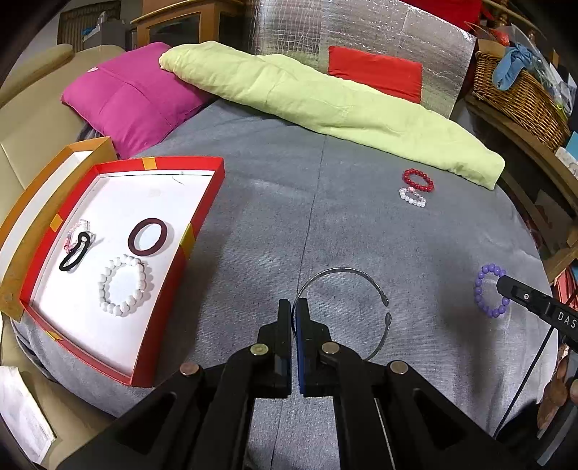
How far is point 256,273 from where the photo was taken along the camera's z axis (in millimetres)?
202

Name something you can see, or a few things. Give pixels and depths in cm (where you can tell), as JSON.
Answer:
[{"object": "lime green folded blanket", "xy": [325, 105], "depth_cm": 36.5}, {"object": "orange box lid", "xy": [36, 188]}, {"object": "wicker basket", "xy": [520, 94]}, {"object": "red tray", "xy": [202, 202], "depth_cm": 21.3}, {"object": "dark maroon ring band", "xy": [148, 237]}, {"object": "magenta cushion", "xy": [133, 97], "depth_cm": 29.2}]

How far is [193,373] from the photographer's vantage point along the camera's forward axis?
0.06 meters

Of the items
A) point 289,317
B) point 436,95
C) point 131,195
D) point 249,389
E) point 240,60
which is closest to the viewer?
point 249,389

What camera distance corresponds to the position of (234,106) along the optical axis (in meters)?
0.42

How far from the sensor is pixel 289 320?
0.10 meters

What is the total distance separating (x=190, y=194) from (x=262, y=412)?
9.73 inches

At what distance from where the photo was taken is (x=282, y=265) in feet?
0.69

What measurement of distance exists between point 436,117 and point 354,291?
54.3 centimetres

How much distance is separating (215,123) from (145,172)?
0.691 ft

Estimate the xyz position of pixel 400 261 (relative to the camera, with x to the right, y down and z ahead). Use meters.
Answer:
(0.123, 0.015, 0.224)

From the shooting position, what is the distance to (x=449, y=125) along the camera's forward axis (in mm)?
396

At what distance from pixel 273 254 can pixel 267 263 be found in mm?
12

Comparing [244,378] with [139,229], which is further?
[139,229]

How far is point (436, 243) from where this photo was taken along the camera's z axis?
0.25 m

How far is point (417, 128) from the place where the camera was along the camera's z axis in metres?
0.40

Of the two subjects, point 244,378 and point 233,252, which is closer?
point 244,378

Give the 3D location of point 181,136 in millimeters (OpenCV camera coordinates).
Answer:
(-199, -209, 341)
